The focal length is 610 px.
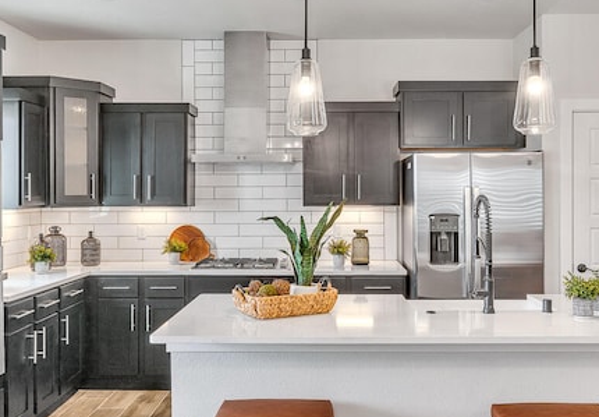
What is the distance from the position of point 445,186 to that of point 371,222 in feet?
3.45

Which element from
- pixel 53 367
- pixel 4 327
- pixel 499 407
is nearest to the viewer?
pixel 499 407

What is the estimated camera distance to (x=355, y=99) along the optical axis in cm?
527

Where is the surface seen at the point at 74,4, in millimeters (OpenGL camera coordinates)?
(-1565, 1424, -4374)

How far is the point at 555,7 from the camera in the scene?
423 cm

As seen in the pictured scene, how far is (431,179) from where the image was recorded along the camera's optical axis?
4.33 meters

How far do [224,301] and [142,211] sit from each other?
244 cm

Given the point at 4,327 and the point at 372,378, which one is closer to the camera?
the point at 372,378

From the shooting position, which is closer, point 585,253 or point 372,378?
point 372,378

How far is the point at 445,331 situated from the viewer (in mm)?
2464

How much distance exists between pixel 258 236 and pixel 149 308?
1.10 metres

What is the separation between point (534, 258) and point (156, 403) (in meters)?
2.90

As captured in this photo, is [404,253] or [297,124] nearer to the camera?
[297,124]

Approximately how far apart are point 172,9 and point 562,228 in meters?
3.29

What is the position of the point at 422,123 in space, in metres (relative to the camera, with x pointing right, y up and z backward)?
(0.97, 0.67, -4.75)

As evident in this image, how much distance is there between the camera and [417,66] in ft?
17.2

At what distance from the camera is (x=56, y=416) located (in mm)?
4310

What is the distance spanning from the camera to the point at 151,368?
4796 mm

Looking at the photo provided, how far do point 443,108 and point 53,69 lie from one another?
3.36 meters

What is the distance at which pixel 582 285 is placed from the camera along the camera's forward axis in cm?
264

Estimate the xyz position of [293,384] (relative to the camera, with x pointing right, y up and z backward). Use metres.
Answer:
(-0.02, -0.75, -2.64)

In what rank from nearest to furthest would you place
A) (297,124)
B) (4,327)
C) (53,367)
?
(297,124) → (4,327) → (53,367)

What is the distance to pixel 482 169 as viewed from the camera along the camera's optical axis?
4.29m
